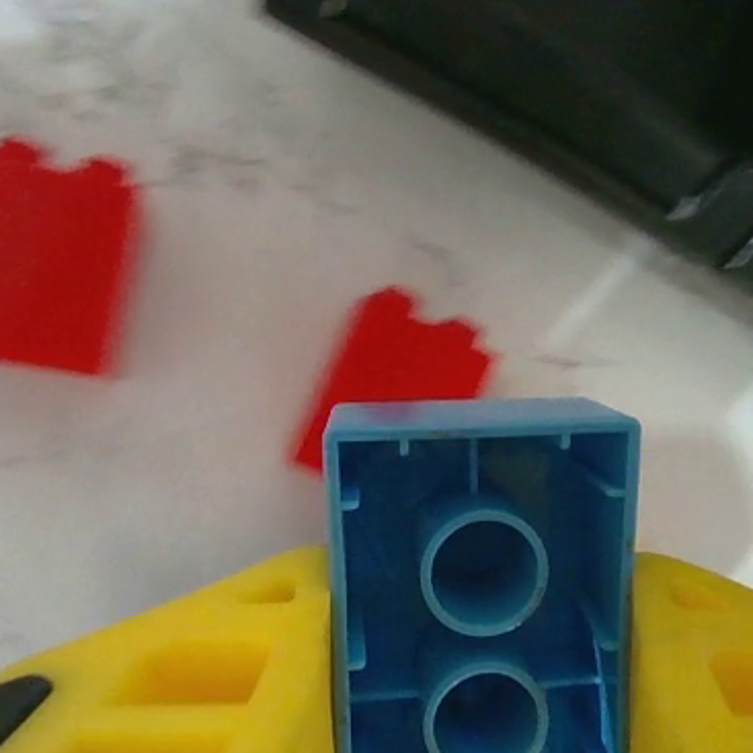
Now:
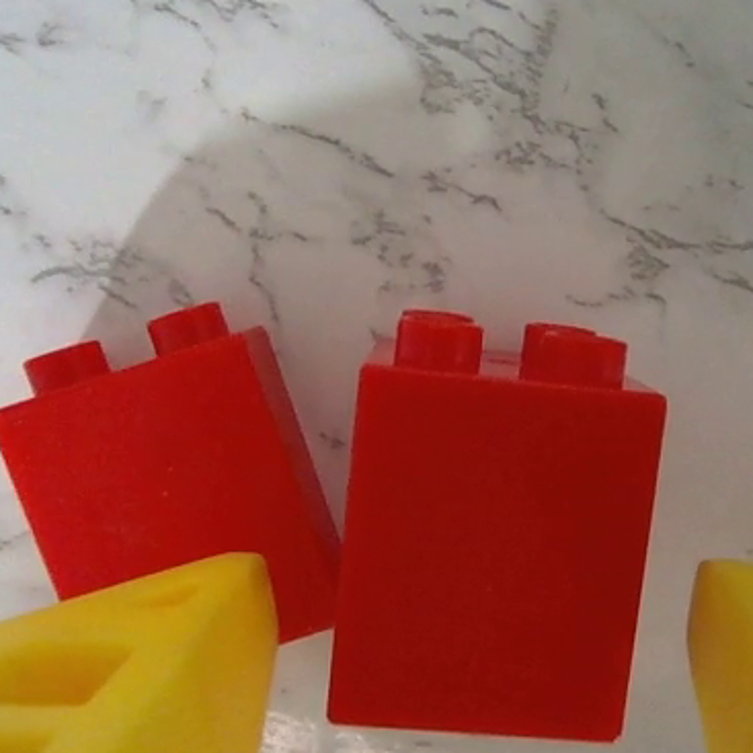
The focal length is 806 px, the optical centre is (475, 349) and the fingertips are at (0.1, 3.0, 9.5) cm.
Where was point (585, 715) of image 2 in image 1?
[80, 356]
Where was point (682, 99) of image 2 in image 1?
[214, 76]
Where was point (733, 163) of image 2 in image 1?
[244, 115]
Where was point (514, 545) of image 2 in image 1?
[44, 257]
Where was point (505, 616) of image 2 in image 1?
[35, 297]
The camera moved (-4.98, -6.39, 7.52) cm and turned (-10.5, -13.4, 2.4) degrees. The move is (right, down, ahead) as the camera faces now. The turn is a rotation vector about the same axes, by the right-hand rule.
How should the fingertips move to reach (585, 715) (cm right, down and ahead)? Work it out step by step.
Match in image 1: (80, 356)
Lens distortion: small
Without the rotation = (80, 356) rotated by (10.5, 13.4, -2.4) degrees = (288, 223)
Disparity in y = 223 - 715 = -492 px
Pixels from centre = 223 - 349 = -126 px
Depth = (focal length · move down - pixels from centre · move ahead) / disparity = (806 · (-6.39) - (-126) · 7.52) / (-492) = (-5150.34 - (-947.52)) / (-492) = -4202.82 / (-492) = 8.5 cm
Right of the camera = (x - centre x) · depth / focal length = (585 - 475) · 8.5 / 806 = 1.2 cm
Down from the camera = (y - centre y) · depth / focal length = (715 - 349) · 8.5 / 806 = 3.9 cm
From the fingertips = (right, down, depth) - fingertips = (1.2, 3.9, 8.5) - (0.1, 3.0, 9.5) = (1.1, 0.9, -1.0) cm
Is that point where the fingertips would close? yes
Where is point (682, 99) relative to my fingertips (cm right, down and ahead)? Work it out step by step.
Match in image 1: (214, 76)
Lens distortion: small
Without the rotation = (214, 76) rotated by (10.5, 13.4, -2.4) degrees = (384, -75)
Disparity in x = 384 - 682 = -298 px
Pixels from centre = 384 - 475 = -91 px
Depth = (focal length · move right - pixels from centre · move ahead) / disparity = (806 · (-4.98) - (-91) · 7.52) / (-298) = (-4013.88 - (-684.32)) / (-298) = -3329.56 / (-298) = 11.2 cm
Right of the camera = (x - centre x) · depth / focal length = (682 - 475) · 11.2 / 806 = 2.9 cm
Down from the camera = (y - centre y) · depth / focal length = (99 - 349) · 11.2 / 806 = -3.5 cm
From the fingertips = (right, down, depth) - fingertips = (2.9, -3.5, 11.2) - (0.1, 3.0, 9.5) = (2.8, -6.5, 1.7) cm
Is that point where the fingertips would close? no
